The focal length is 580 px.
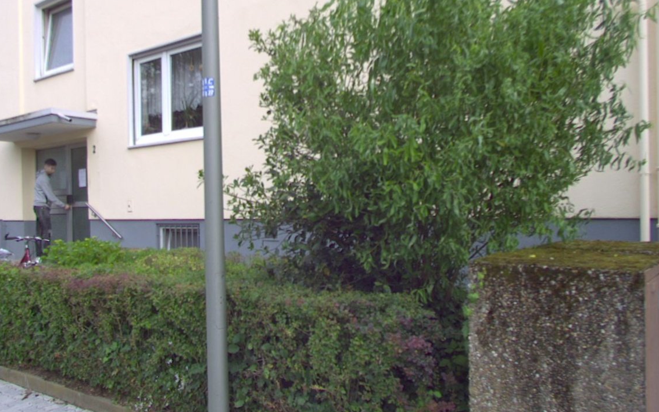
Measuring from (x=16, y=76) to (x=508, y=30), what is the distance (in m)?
10.3

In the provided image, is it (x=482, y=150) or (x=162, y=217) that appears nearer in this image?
(x=482, y=150)

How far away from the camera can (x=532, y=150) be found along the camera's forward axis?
2.81 m

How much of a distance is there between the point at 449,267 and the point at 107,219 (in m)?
6.98

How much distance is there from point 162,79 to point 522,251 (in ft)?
21.3

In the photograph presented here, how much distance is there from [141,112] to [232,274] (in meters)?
4.59

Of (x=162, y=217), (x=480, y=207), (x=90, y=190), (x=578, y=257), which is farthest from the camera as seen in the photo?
(x=90, y=190)

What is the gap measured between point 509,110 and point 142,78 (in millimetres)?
6884

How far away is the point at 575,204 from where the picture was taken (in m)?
3.10

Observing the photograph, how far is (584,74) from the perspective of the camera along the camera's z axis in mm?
2951

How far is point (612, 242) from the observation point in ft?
10.2

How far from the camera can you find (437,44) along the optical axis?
281cm

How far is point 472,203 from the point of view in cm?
269

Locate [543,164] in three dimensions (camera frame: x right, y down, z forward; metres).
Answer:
(1.00, -0.19, 2.87)

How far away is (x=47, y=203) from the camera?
31.4 feet

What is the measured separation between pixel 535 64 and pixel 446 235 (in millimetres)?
877

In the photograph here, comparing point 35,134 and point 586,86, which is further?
point 35,134

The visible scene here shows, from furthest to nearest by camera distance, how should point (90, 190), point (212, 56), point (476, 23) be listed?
1. point (90, 190)
2. point (212, 56)
3. point (476, 23)

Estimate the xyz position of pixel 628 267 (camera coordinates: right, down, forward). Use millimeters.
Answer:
(1049, 211, 2181)

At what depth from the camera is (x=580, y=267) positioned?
7.41 feet

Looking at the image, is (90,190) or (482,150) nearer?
(482,150)

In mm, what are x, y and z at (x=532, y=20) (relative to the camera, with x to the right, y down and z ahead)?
(902, -814, 2726)

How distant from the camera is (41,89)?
32.4ft
